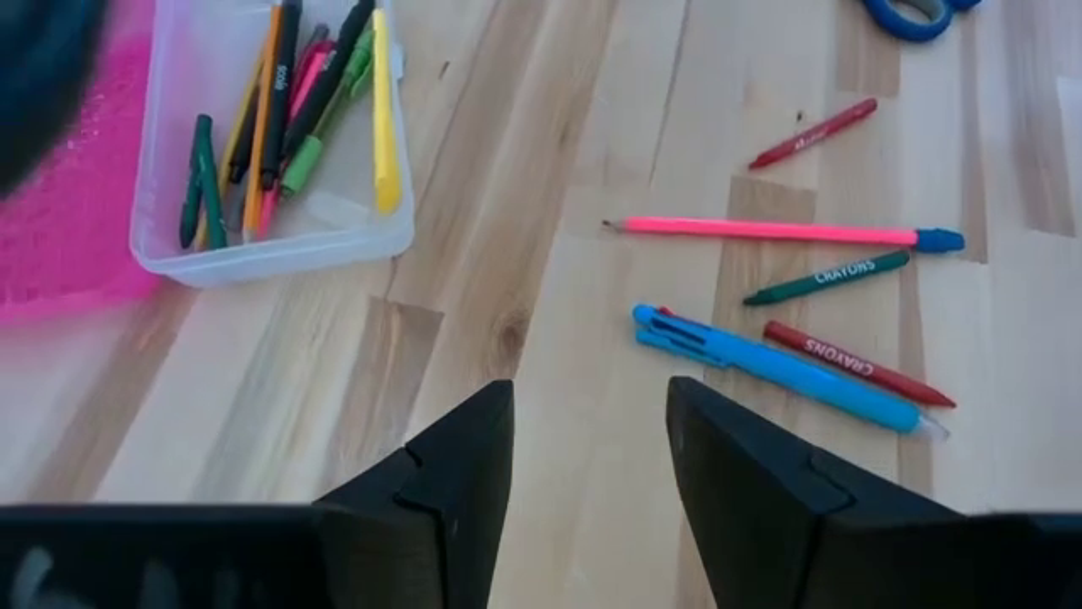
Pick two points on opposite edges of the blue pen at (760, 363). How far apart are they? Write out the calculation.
Real span ≈ 14.7 cm
Edge pixels: (637, 321), (942, 426)
Apparent span = √((942 − 637)² + (426 − 321)²) = 323 px
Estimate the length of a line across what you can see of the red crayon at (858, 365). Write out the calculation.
Real span ≈ 9.0 cm
Edge pixels: (765, 326), (953, 406)
Apparent span = √((953 − 765)² + (406 − 326)²) = 204 px
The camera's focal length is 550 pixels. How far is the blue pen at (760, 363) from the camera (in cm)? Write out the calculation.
Distance from the camera = focal length × real span / apparent span = 550 × 14.7 / 323 = 25.0 cm
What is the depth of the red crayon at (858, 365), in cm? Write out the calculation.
Distance from the camera = focal length × real span / apparent span = 550 × 9.0 / 204 = 24.3 cm
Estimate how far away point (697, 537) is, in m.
0.091
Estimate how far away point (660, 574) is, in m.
0.230
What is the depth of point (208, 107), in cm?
32.2
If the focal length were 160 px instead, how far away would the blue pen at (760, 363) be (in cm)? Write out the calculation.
Distance from the camera = focal length × real span / apparent span = 160 × 14.7 / 323 = 7.3 cm
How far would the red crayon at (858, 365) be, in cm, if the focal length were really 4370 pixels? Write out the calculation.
Distance from the camera = focal length × real span / apparent span = 4370 × 9.0 / 204 = 192.8 cm
